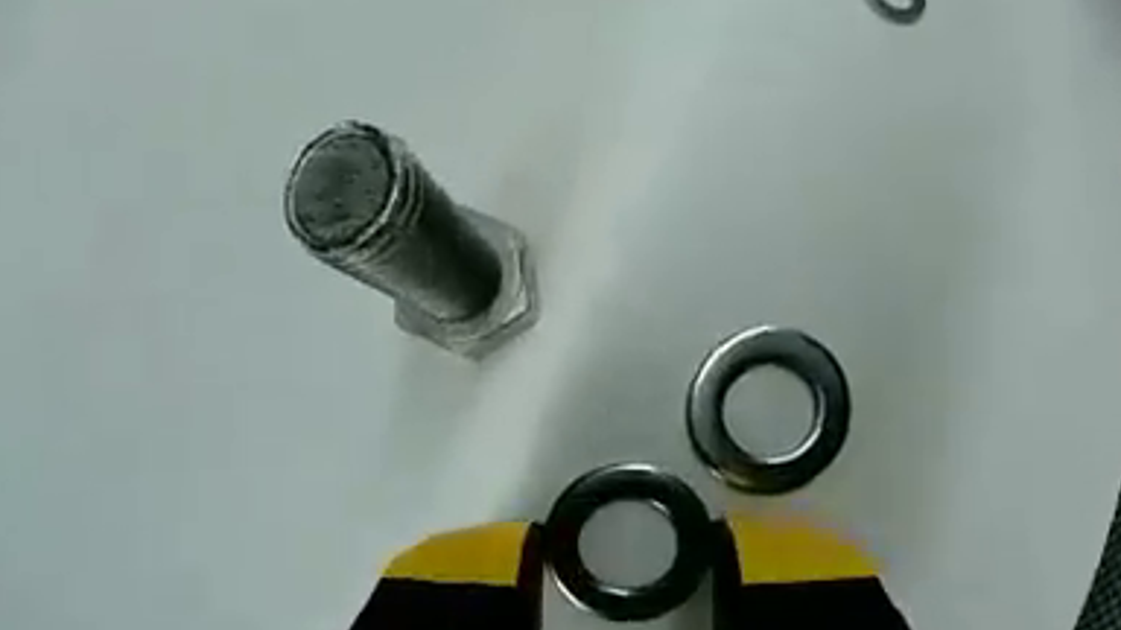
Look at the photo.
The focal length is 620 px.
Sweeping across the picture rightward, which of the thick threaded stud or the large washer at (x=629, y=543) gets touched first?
the thick threaded stud

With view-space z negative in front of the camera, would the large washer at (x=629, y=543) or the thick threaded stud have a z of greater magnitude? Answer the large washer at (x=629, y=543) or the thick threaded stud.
the large washer

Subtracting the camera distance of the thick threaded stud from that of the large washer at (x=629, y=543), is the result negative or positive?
positive

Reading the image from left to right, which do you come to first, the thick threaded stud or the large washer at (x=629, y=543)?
the thick threaded stud

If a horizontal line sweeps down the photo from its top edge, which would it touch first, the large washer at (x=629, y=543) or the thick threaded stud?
the thick threaded stud

